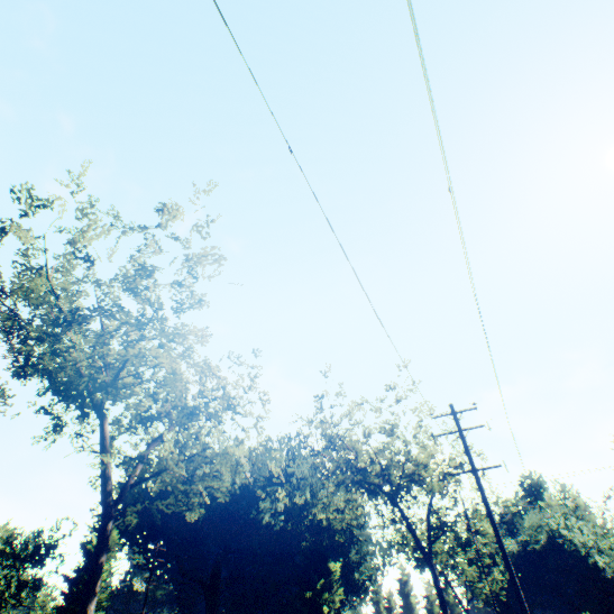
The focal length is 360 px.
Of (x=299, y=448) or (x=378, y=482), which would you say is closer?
(x=378, y=482)

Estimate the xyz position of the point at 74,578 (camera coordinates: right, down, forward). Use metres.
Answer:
(-27.21, 31.81, 40.50)

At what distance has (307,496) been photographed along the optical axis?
204 feet

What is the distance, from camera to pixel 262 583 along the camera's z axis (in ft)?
183

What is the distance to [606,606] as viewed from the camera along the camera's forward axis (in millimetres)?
49752

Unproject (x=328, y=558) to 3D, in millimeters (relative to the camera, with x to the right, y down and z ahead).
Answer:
(3470, 43081, 60697)

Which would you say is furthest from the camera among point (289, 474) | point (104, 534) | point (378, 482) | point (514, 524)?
point (514, 524)

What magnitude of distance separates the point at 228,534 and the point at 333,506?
18.2m

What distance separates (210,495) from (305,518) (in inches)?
633

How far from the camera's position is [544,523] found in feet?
185

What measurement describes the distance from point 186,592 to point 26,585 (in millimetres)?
26702

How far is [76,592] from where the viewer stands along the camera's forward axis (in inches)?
1555

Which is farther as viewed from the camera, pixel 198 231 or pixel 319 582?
pixel 319 582

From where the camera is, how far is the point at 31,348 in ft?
49.5

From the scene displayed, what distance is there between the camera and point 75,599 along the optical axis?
127 ft

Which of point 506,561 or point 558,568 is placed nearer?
point 506,561

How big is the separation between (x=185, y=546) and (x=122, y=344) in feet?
171

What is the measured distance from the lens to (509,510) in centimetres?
8023

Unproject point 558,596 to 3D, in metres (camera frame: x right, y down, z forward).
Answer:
(36.02, 41.84, 52.18)

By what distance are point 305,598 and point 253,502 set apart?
15096 mm

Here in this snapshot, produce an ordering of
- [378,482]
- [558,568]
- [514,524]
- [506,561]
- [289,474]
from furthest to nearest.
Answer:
[514,524]
[289,474]
[558,568]
[378,482]
[506,561]

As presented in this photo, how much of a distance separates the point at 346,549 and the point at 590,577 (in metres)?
35.9

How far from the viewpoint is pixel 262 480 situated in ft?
203
